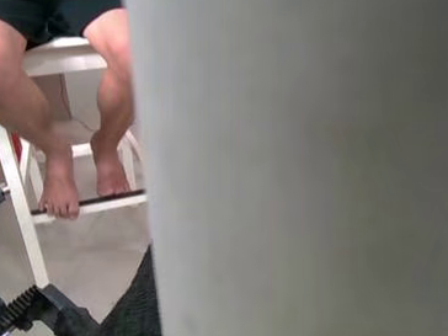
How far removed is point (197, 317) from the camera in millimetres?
63

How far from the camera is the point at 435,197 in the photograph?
0.157 ft

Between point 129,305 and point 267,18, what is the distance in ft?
0.154

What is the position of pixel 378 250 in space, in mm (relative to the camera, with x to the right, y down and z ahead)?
(16, 9, 51)

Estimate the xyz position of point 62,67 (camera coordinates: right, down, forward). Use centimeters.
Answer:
(-30.7, -19.2, 97.5)

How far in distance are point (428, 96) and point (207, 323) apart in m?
0.037

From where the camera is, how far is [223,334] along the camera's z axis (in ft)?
0.200

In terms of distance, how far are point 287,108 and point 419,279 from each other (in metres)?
0.023

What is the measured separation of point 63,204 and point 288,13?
1.015m

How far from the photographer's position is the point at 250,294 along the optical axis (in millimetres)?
57

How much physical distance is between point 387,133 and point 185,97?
0.89 inches

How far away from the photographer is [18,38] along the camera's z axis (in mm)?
954

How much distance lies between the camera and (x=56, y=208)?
1006 mm

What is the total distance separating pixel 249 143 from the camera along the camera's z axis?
52mm

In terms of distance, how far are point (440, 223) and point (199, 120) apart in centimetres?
2.7

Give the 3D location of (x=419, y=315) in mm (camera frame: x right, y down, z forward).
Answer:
(21, 16, 53)

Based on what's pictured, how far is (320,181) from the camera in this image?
0.164 ft

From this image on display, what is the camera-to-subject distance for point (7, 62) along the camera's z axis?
3.078ft
